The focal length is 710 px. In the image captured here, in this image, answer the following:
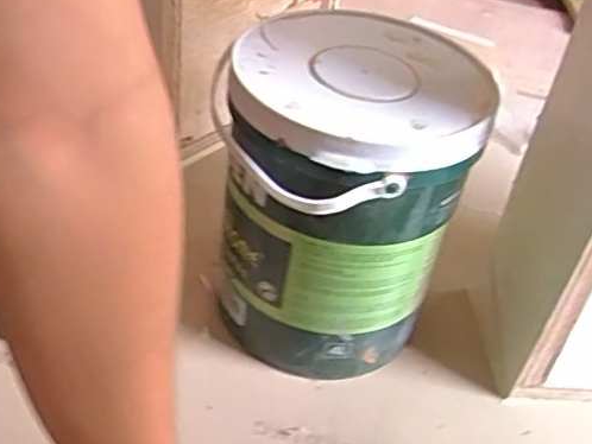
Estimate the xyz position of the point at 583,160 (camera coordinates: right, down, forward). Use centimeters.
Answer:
(18.6, -4.0, 47.1)

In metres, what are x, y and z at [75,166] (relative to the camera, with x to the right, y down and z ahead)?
(-0.067, -0.017, 0.215)

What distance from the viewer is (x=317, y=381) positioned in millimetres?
526

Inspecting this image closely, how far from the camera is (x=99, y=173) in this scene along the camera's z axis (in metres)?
0.22

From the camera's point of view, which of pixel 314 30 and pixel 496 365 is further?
pixel 496 365

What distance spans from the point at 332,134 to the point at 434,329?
0.31 m

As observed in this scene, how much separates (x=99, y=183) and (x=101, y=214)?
0.01 metres

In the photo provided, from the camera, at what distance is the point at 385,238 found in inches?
17.45

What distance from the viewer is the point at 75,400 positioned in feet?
0.86

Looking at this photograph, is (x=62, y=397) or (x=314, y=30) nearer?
(x=62, y=397)

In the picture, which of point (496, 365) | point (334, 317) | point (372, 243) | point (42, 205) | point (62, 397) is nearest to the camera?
point (42, 205)

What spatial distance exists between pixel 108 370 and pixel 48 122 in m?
0.10

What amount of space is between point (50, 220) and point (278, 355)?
32.2 cm

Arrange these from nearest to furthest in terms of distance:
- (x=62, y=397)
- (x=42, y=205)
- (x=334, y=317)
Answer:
(x=42, y=205), (x=62, y=397), (x=334, y=317)

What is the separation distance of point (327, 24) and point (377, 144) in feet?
0.47

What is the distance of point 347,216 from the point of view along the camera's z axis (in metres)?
0.43

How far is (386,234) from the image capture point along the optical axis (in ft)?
1.45

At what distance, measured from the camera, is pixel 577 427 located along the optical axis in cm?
53.2

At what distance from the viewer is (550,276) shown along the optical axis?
19.14 inches

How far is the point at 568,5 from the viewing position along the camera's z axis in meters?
1.10

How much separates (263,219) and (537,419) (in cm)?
25.5

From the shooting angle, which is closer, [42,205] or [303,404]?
[42,205]

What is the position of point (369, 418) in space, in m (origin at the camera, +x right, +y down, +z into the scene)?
(0.052, 0.140, 0.512)
